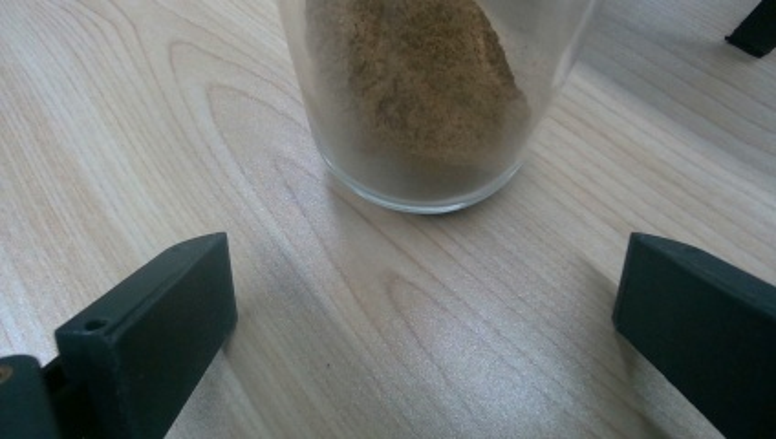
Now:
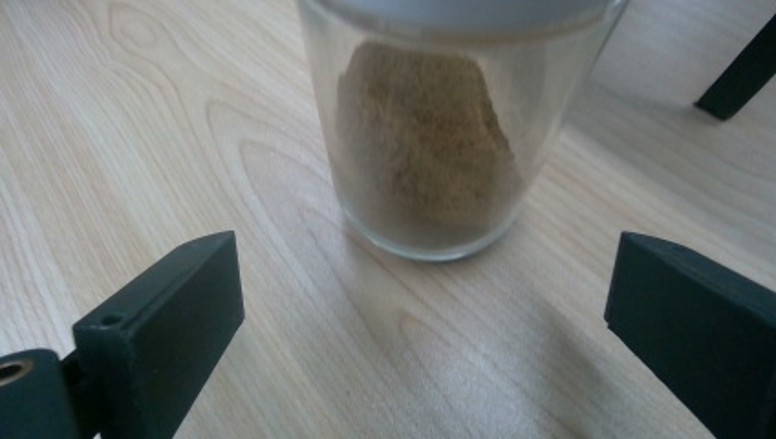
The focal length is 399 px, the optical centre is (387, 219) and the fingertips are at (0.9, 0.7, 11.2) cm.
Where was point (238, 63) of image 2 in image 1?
out of view
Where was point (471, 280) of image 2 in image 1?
[470, 236]
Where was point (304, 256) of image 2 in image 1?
[279, 212]
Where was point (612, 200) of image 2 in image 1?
[630, 146]
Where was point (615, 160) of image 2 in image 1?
[635, 102]
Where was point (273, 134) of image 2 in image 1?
[245, 77]
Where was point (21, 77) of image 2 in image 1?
out of view
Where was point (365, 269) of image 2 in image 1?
[348, 225]
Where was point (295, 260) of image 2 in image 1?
[269, 216]
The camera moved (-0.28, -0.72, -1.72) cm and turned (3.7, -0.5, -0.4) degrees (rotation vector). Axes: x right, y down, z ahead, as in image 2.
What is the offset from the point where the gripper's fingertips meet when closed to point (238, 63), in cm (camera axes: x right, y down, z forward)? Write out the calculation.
Match in image 1: out of view, so can't triangulate
Depth ≈ 18.4 cm
Right of the camera = (x − centre x) × depth / focal length = (238 − 387) × 18.4 / 399 = -6.9 cm
Down from the camera = (y − centre y) × depth / focal length = (63 − 219) × 18.4 / 399 = -7.2 cm
From the fingertips = (right, down, depth) − fingertips = (-6.9, -7.2, 18.4) − (0.9, 0.7, 11.2) = (-7.8, -7.9, 7.2) cm
Between the fingers? no
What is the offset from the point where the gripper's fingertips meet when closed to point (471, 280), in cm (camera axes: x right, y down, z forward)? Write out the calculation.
Match in image 1: (470, 236)
Lens distortion: small
With the camera's turn undone = (470, 236) rotated by (-3.7, 0.5, 0.4) degrees = (474, 263)
Disparity in y = 263 − 280 = -17 px
Pixels from centre = 263 − 219 = 44 px
Depth = (focal length × move down − pixels from centre × move ahead) / disparity = (399 × (-0.72) − 44 × (-1.72)) / (-17) = (-287.28 − (-75.68)) / (-17) = -211.6 / (-17) = 12.4 cm
Right of the camera = (x − centre x) × depth / focal length = (471 − 387) × 12.4 / 399 = 2.6 cm
Down from the camera = (y − centre y) × depth / focal length = (280 − 219) × 12.4 / 399 = 1.9 cm
From the fingertips = (right, down, depth) − fingertips = (2.6, 1.9, 12.4) − (0.9, 0.7, 11.2) = (1.7, 1.2, 1.2) cm
Between the fingers? maybe
